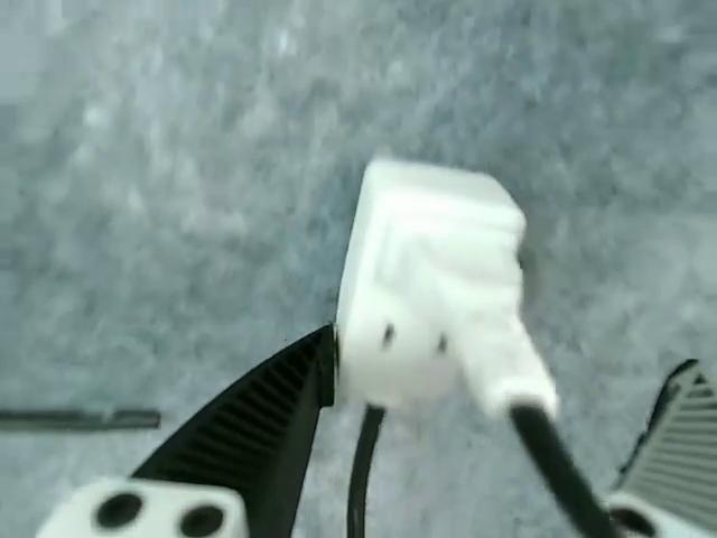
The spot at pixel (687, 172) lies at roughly 11 centimeters from the camera.
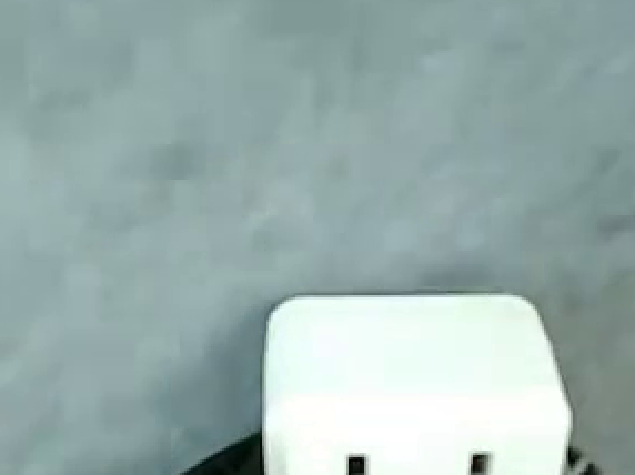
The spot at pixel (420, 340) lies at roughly 11 centimeters from the camera.
